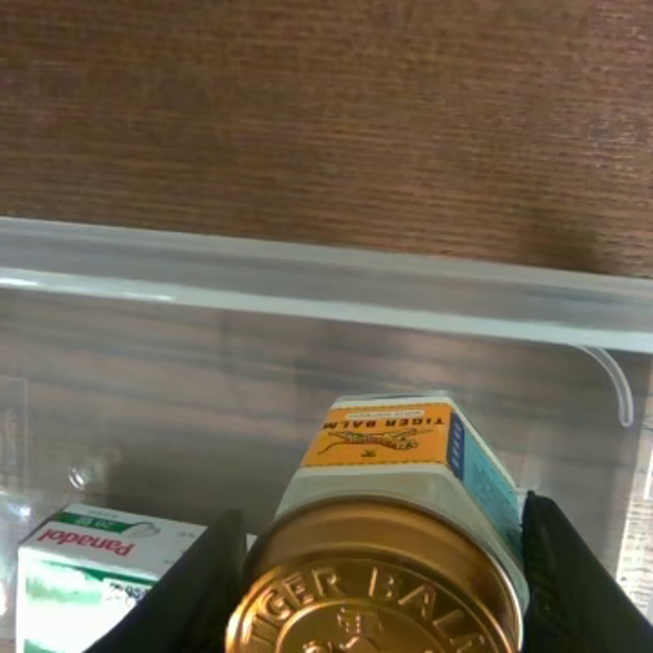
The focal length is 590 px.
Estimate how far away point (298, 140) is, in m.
0.15
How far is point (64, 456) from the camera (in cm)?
16.2
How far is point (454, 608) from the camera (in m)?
0.07
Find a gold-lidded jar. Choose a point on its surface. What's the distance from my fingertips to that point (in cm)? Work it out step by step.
Where the fingertips would meet: pixel (348, 540), depth: about 9.5 cm
Gold-lidded jar: pixel (374, 579), depth: about 6.9 cm
Forward = object depth - fingertip depth = 6.9 - 9.5 = -2.6 cm
Right of the fingertips: about 0.3 cm
Down from the fingertips: about -0.5 cm
Distance = sqrt(forward^2 + right^2 + down^2) = sqrt((-2.6)^2 + 0.3^2 + (-0.5)^2) = 2.7 cm
